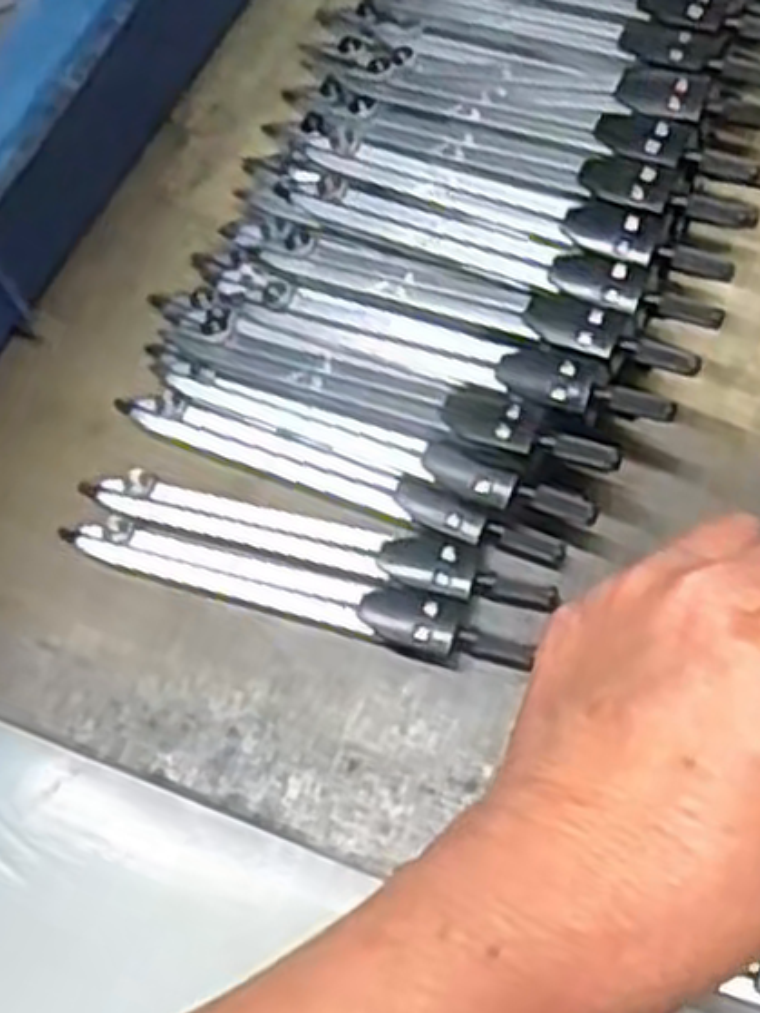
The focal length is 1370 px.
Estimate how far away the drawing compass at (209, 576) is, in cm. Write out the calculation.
Endpoints: (59, 528), (530, 666)
True size ≈ 11.3 cm
Size in pixels = √((530 − 59)² + (666 − 528)²) = 491 px
Depth = focal length × true size / size in pixels = 1370 × 11.3 / 491 = 31.5 cm
